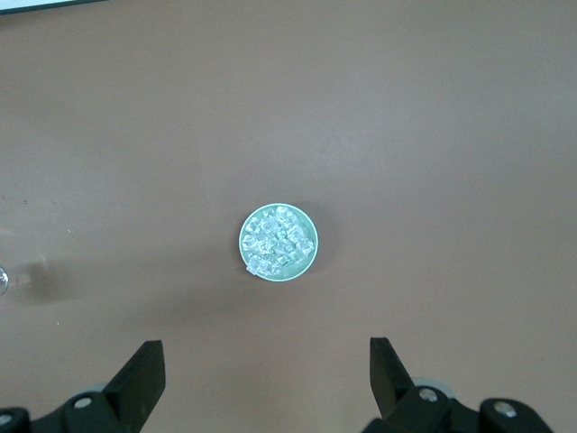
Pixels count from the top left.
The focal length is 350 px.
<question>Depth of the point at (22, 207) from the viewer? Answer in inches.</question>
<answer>25.2in</answer>
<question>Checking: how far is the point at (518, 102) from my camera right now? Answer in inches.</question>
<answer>24.7in</answer>
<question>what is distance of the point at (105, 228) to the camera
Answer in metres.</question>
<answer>0.645m</answer>
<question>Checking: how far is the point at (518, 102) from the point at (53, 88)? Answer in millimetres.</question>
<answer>840mm</answer>
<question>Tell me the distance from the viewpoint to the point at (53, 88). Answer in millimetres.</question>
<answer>622mm</answer>
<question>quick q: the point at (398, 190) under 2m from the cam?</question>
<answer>yes</answer>
